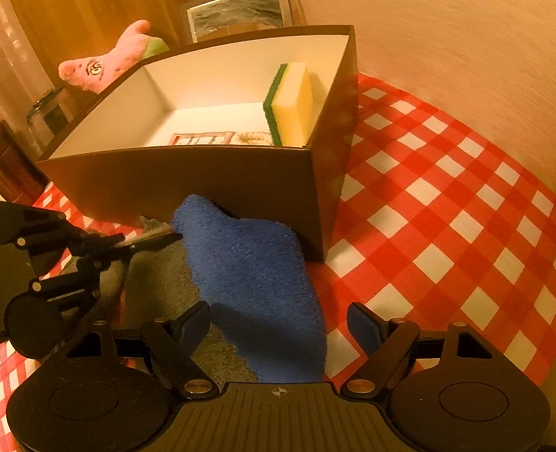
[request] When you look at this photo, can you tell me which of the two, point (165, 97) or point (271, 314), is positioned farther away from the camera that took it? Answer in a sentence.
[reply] Point (165, 97), it's more distant.
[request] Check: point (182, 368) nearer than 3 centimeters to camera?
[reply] no
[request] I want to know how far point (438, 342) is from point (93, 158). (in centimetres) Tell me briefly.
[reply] Best guess: 25.3 centimeters.
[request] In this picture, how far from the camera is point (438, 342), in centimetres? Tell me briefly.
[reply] Depth: 7.7 centimeters.
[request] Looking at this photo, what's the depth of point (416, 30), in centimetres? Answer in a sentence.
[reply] Its depth is about 26.3 centimeters.
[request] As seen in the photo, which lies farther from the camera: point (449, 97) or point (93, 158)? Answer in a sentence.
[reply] Point (449, 97) sits farther back.
